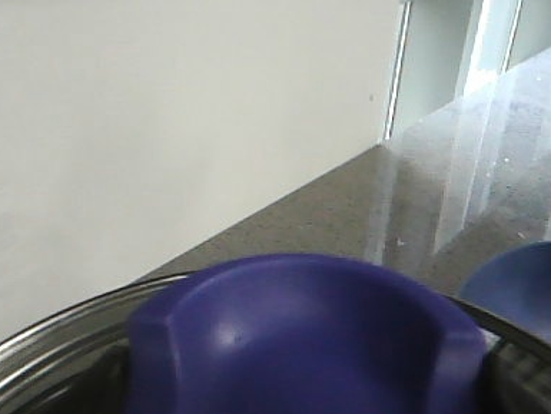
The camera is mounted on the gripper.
(1) Distance from the surface at column 284, row 98 to the surface at column 381, row 305? [centimetres]
Solution: Somewhere around 53.4 centimetres.
(2) What's the range from the camera to the surface at column 454, row 164? [centimetres]
Solution: About 76.7 centimetres.
(3) what is distance of the surface at column 47, row 344 to the camera
[centimetres]
Solution: 16.7 centimetres, roughly.
(4) what's the gap in depth from the surface at column 381, row 305 to the surface at column 156, row 100
[centimetres]
Solution: Depth difference is 38.8 centimetres.
(5) In this picture, how far from the camera is the surface at column 66, row 37? [centimetres]
Solution: Depth: 42.6 centimetres.
(6) Guess how far the surface at column 284, row 98 is from the lens. [centimetres]
Solution: About 63.7 centimetres from the camera.
(7) Tell me the distance from the camera to the surface at column 431, row 254. [centimetres]
Solution: It's 60.1 centimetres away.
(8) How far apart are the surface at column 47, row 344 and the surface at column 66, row 37 in real space, point to point? [centimetres]
Solution: 30.0 centimetres or so.
